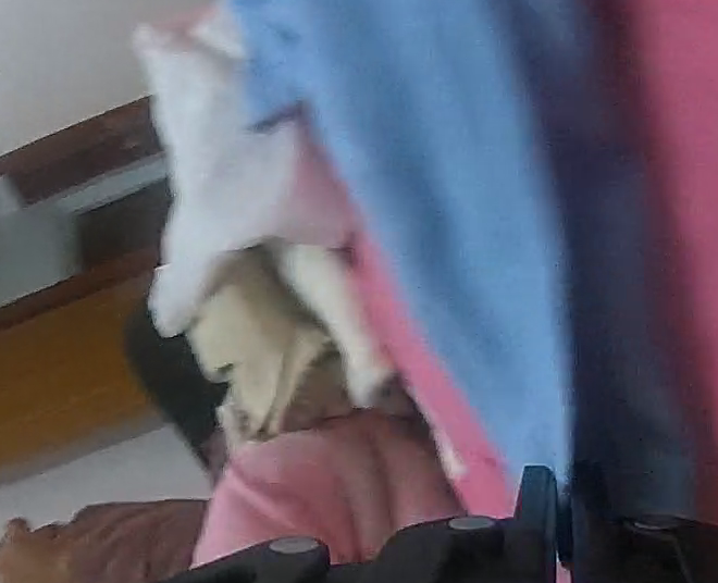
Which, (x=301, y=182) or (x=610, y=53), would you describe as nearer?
(x=610, y=53)

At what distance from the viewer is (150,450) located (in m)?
2.567

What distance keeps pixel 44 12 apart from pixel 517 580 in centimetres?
212.4

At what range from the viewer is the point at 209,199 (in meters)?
0.562

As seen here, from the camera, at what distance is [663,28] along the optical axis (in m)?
0.101

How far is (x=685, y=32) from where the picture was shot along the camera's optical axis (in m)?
0.096

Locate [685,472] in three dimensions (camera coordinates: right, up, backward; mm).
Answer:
(56, -32, -131)

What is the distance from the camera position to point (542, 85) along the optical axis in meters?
0.121

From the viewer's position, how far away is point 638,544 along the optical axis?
0.311ft

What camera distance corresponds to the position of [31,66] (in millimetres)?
2009

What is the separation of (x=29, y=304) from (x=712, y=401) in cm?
302.2

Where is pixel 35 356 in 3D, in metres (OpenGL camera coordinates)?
(-1.146, -0.211, -2.694)

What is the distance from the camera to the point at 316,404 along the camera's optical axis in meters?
0.589

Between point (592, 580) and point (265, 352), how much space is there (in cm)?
50.6

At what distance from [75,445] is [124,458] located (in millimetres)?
203

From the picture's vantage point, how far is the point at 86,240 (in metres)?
2.881

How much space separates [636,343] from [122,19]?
6.891 ft

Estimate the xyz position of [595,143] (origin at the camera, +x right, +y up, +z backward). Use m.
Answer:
(0.036, 0.024, -0.122)

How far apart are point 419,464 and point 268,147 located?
0.239 m
